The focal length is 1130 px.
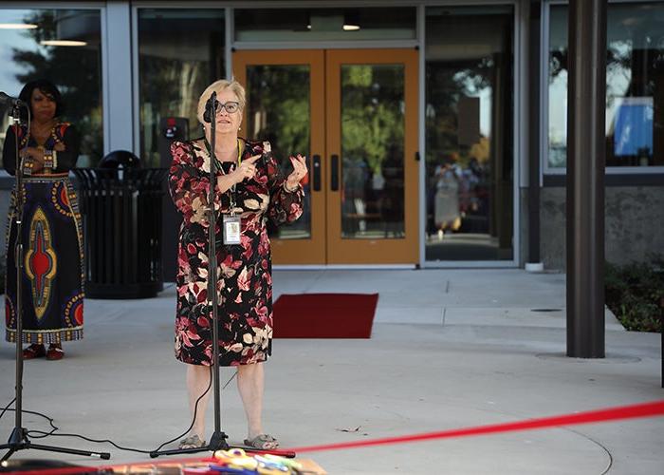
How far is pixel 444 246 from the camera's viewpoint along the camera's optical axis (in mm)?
13875

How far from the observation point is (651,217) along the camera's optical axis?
1333 cm

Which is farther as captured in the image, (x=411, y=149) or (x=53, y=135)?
(x=411, y=149)

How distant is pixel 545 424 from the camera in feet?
10.0

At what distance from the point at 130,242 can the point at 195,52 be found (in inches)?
143

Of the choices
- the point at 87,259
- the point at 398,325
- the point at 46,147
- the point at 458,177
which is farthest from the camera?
the point at 458,177

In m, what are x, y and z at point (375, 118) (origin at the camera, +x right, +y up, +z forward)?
(0.52, 1.45, 13.77)

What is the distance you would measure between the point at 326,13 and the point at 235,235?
30.1 feet

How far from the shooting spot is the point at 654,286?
11820 millimetres

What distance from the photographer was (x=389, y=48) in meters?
13.7

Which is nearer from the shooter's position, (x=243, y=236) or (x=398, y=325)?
(x=243, y=236)

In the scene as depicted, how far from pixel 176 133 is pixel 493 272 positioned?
405 centimetres

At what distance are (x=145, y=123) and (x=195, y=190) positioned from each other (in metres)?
9.01

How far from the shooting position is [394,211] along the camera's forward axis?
13.8m

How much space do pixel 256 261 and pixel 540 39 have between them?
889 cm

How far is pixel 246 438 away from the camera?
18.6 feet

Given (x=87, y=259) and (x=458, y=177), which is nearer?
(x=87, y=259)

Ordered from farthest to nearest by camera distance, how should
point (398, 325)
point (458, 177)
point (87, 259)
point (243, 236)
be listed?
1. point (458, 177)
2. point (87, 259)
3. point (398, 325)
4. point (243, 236)

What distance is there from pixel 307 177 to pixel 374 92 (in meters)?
1.31

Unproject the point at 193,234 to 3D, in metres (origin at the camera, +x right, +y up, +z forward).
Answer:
(-0.64, 0.02, 5.27)

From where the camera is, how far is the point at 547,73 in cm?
1354

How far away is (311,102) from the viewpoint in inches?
541

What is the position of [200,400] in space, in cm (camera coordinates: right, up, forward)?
(-63, -77, 539)
